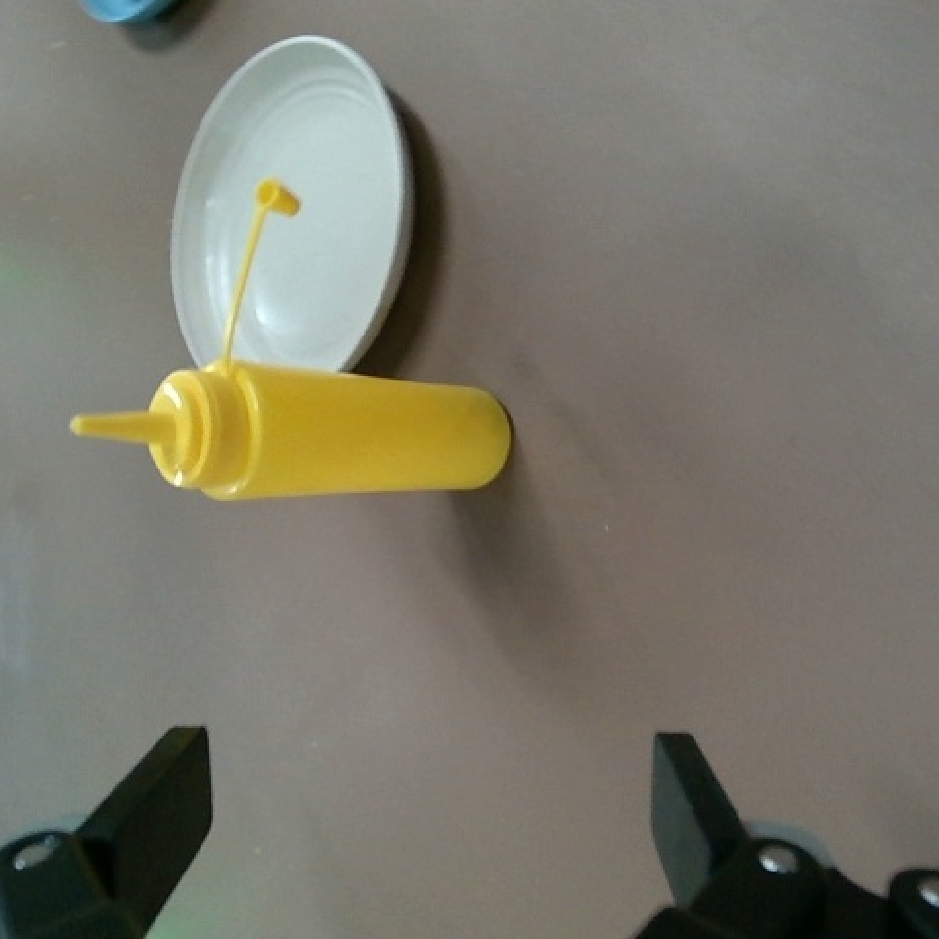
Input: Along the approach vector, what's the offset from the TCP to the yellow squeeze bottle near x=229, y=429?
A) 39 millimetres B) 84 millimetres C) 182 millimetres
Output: B
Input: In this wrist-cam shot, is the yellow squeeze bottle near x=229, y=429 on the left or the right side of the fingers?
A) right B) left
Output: B
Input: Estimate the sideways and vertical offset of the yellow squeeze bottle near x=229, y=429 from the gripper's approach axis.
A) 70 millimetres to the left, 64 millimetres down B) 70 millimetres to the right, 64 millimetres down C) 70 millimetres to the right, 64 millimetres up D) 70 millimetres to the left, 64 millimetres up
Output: D
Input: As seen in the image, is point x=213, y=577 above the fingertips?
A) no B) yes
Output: B
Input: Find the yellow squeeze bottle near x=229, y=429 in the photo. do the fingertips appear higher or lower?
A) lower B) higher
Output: A
